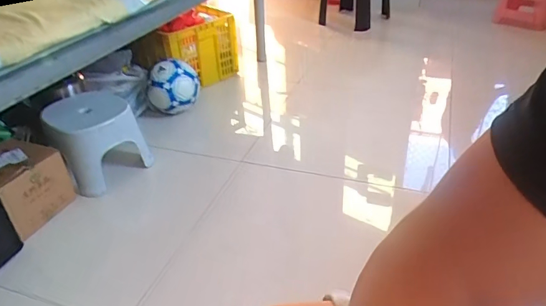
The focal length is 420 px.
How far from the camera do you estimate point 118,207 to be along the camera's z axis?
3.952 ft

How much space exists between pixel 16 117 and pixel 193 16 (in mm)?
703

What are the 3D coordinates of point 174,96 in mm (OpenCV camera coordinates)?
(-333, -190, 1406)

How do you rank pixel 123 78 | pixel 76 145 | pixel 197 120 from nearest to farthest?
pixel 76 145 < pixel 123 78 < pixel 197 120

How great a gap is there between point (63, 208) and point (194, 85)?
58.6 centimetres

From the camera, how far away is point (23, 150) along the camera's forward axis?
107.5 centimetres

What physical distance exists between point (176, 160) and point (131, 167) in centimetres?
13.6

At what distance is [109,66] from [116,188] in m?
0.48

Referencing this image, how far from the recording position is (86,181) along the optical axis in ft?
3.78

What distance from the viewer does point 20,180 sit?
99.0 centimetres

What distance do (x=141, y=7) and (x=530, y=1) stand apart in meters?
2.02

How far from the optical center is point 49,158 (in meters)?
1.05

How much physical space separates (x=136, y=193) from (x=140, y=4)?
0.53 meters

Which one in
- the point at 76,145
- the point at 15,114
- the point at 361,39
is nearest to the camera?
the point at 76,145

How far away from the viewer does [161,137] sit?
5.545 ft

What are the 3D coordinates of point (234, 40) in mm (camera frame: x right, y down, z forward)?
(-154, -445, 1647)

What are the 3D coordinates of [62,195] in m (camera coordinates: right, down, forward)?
(-0.564, 0.114, 1.114)

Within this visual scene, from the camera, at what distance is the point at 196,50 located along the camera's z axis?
1.59 m

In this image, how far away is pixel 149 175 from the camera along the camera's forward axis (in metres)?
1.26

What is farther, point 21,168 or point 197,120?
point 197,120

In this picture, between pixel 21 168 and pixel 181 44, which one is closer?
pixel 21 168

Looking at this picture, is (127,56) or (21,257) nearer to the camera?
(21,257)

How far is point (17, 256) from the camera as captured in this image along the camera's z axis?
1006mm
